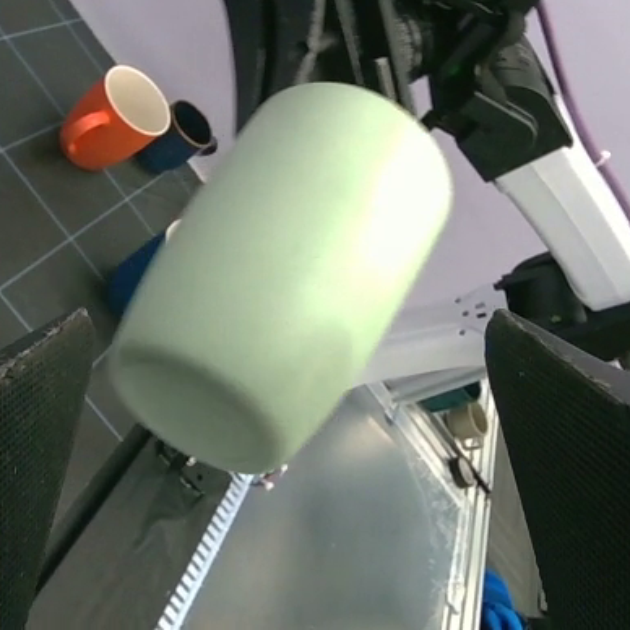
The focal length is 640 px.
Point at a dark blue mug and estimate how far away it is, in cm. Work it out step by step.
Location: (190, 138)
Edges: (162, 171), (202, 114)
Size in pixels = sqrt((202 - 162)^2 + (171 - 114)^2) = 70 px
True size: about 8.5 cm
Distance from the camera = focal length * true size / size in pixels = 640 * 8.5 / 70 = 77.7 cm
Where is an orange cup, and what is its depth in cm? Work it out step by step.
Location: (122, 114)
Edges: (75, 162), (153, 84)
Size in pixels = sqrt((153 - 75)^2 + (162 - 84)^2) = 110 px
True size: about 11.7 cm
Distance from the camera = focal length * true size / size in pixels = 640 * 11.7 / 110 = 68.1 cm
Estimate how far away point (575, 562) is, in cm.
10.3
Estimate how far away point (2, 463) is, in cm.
10.3
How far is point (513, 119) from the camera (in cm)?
36.4
